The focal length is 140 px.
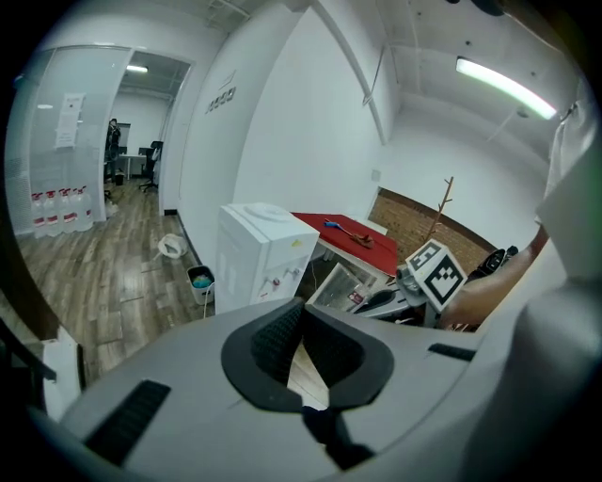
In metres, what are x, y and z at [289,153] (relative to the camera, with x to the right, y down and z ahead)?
(-0.071, -0.516, 0.782)

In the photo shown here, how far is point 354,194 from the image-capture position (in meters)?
1.933

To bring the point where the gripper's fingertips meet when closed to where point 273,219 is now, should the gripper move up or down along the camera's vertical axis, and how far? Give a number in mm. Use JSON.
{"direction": "up", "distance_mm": 115}

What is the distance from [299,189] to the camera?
40.19 inches

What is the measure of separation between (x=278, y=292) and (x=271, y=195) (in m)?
0.568

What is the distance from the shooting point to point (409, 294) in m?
0.172

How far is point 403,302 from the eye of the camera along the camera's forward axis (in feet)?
0.561

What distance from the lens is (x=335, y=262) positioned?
221.9 cm

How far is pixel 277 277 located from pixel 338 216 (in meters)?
1.277

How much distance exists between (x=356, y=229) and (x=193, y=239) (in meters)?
1.677

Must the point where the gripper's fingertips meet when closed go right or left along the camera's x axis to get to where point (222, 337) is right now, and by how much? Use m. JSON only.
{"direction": "left", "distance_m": 0.045}

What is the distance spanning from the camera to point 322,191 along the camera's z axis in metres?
1.267

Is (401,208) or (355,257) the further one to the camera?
(401,208)

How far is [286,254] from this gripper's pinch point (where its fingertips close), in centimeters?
33.0

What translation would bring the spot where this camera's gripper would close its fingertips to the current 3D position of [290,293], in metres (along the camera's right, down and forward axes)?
(-0.061, 0.210, 0.557)

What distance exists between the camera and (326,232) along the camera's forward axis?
875 millimetres

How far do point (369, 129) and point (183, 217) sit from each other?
260.0 cm

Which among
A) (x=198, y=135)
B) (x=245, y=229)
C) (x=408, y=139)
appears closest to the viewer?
(x=245, y=229)

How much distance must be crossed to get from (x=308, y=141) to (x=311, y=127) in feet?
0.320

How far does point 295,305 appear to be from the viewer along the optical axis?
9.5cm

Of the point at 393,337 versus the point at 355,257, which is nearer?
the point at 393,337

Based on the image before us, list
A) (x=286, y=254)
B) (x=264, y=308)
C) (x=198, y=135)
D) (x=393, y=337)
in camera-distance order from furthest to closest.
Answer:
(x=198, y=135), (x=286, y=254), (x=264, y=308), (x=393, y=337)

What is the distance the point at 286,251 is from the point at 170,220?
88.25 inches

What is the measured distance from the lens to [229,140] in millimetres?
635

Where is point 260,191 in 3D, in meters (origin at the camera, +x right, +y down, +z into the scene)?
(-0.231, -0.271, 0.766)

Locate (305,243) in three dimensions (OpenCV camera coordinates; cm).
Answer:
(1.5, 1.4, 49.9)

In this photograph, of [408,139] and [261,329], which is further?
[408,139]
